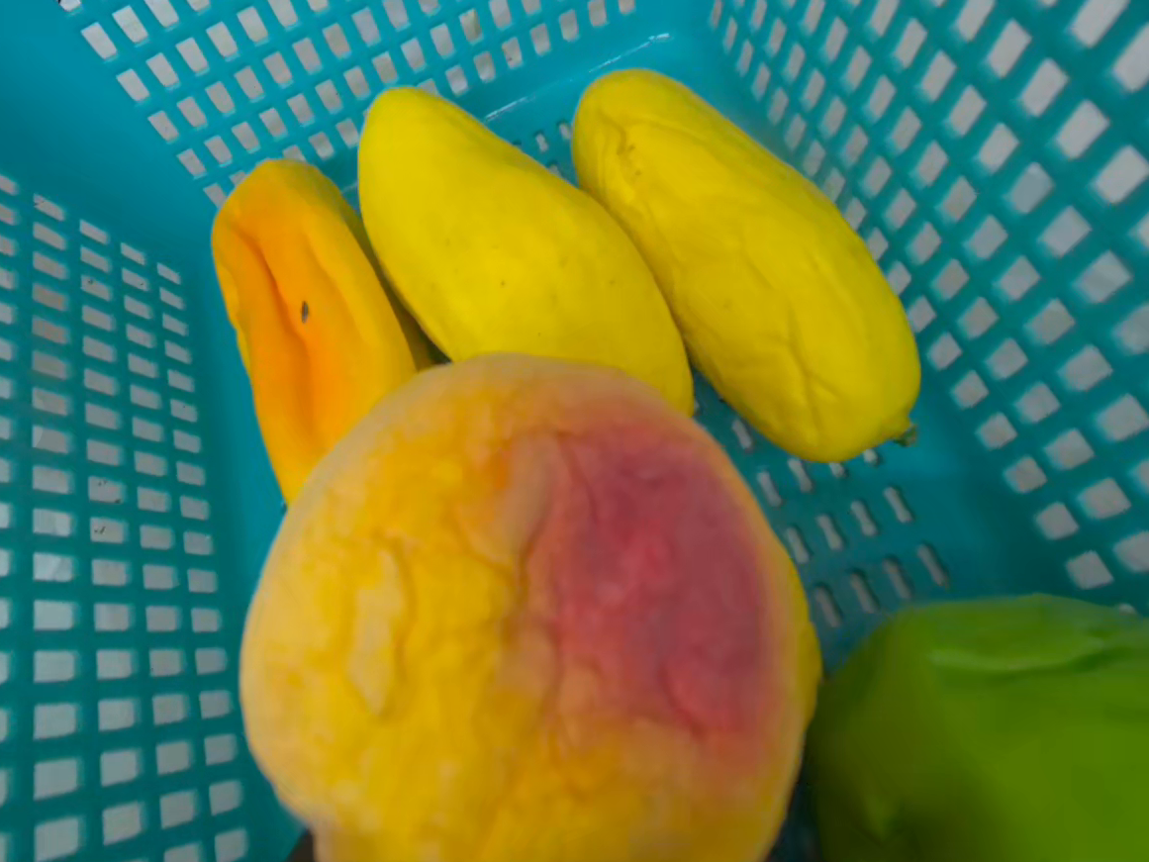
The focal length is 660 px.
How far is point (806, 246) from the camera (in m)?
0.146
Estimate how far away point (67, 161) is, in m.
0.202
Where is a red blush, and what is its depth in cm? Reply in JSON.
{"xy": [663, 585], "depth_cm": 6.7}
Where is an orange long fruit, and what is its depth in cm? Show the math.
Pixel: (303, 327)
Endpoints: (238, 345), (387, 295)
Span in pixels = √((387 - 238)² + (345 - 295)²) = 157 px
True span ≈ 4.4 cm
Distance = focal length × true span / span in pixels = 660 × 4.4 / 157 = 18.5 cm
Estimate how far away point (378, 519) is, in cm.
6.8
